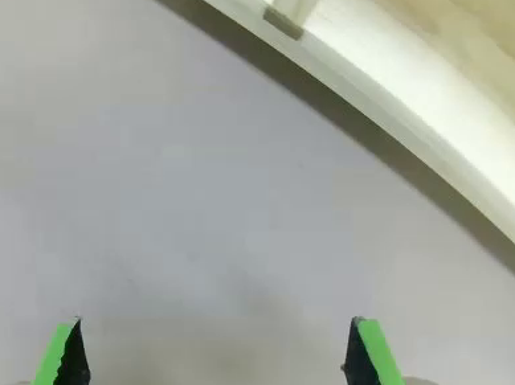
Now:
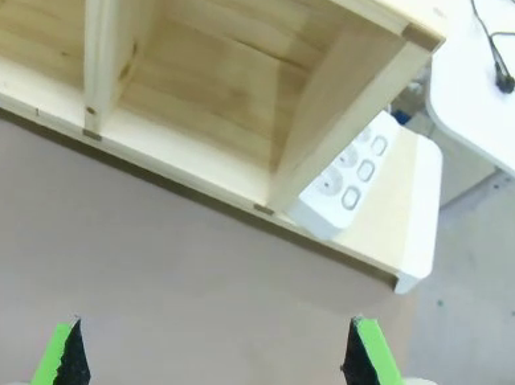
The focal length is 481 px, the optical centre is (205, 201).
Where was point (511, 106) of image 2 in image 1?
out of view
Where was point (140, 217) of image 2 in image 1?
[327, 200]
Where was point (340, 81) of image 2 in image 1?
out of view
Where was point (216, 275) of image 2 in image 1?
[425, 332]
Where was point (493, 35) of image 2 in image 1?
out of view
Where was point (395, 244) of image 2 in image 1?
out of view
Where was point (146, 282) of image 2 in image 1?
[311, 326]
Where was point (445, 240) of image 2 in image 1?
out of view
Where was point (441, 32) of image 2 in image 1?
out of view
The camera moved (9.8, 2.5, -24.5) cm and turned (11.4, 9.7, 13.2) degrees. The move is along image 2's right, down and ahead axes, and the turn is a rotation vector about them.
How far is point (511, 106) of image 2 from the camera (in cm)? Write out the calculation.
Same point in image 1: out of view, so can't triangulate
Depth ~ 79.5 cm
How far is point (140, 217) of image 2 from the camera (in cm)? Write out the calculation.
Same point in image 1: (327, 200)
Lens distortion: small
Without the rotation = (327, 200) rotated by (-11.4, -9.7, -13.2) degrees = (252, 277)
Shift in x = 252 - 140 = 112 px
Pixels from centre = 252 - 205 = 47 px
Depth = (focal length * move right - pixels from centre * move ahead) / shift = (481 * 9.8 - 47 * (-24.5)) / 112 = (4713.8 - (-1151.5)) / 112 = 5865.3 / 112 = 52.4 cm
